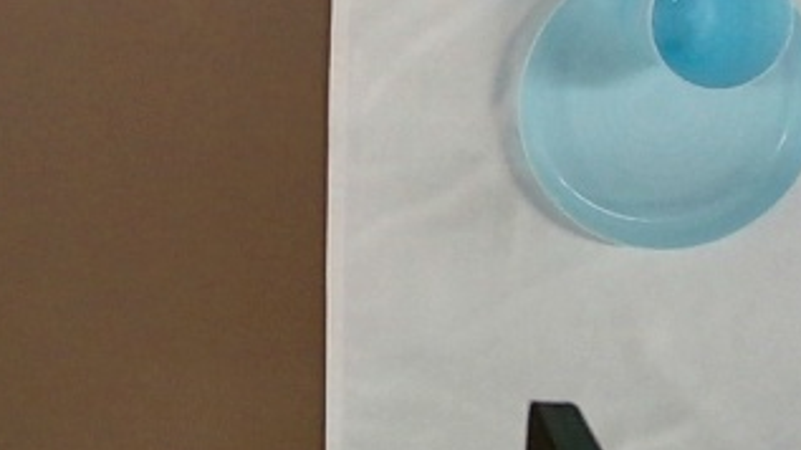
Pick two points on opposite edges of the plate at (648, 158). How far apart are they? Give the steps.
Actual size ≈ 18.4 cm
Opposite edges: (533, 43), (797, 176)
Size in pixels = √((797 - 533)² + (176 - 43)²) = 296 px
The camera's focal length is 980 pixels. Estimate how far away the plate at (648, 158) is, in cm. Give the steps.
Distance from the camera = focal length × actual size / size in pixels = 980 × 18.4 / 296 = 60.9 cm
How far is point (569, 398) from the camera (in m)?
0.640
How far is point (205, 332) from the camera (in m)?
0.641
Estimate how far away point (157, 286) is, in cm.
63.8
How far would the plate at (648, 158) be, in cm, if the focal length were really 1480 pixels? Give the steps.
Distance from the camera = focal length × actual size / size in pixels = 1480 × 18.4 / 296 = 92.0 cm
